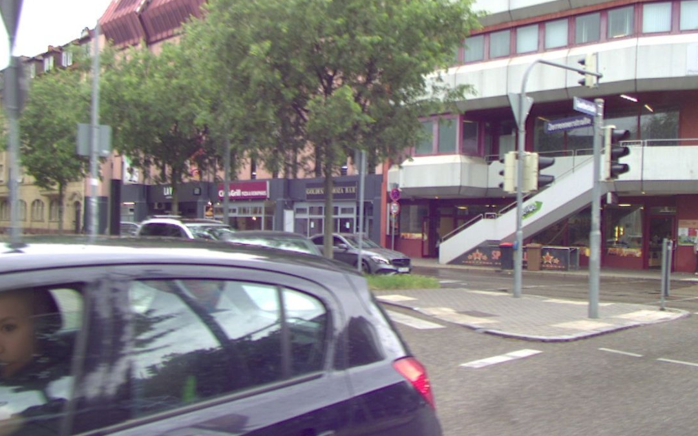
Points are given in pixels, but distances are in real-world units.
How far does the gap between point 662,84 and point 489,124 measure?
1099cm

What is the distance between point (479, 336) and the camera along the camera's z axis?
9.16 metres

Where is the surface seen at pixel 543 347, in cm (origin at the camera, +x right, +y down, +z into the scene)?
(247, 160, 822)

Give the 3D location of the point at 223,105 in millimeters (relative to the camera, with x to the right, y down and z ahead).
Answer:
(-3961, -3415, 20289)

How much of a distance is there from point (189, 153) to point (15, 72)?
15768 mm

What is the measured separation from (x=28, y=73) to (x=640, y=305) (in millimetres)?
10995

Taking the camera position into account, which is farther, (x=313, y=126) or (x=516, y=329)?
(x=313, y=126)

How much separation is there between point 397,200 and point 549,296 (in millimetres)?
20969

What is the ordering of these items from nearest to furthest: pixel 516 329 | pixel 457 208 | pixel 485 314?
pixel 516 329 < pixel 485 314 < pixel 457 208

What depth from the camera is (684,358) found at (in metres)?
7.72

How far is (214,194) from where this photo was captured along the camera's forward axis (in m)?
43.3

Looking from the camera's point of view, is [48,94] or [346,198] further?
[346,198]

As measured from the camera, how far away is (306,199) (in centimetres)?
3855

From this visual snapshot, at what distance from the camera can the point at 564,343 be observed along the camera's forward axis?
28.2 ft

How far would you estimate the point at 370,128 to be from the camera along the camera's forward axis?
1633 centimetres

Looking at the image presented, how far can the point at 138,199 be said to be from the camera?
47.7 meters

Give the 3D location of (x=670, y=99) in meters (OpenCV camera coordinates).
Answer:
(13.13, -4.63, 26.93)

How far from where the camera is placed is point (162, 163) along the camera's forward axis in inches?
918

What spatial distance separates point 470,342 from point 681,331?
3599 mm

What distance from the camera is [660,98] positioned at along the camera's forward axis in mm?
26582

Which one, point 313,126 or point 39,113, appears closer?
point 313,126

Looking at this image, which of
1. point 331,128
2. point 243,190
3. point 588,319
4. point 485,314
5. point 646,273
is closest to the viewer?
point 588,319

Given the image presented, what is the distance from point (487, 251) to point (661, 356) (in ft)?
66.4
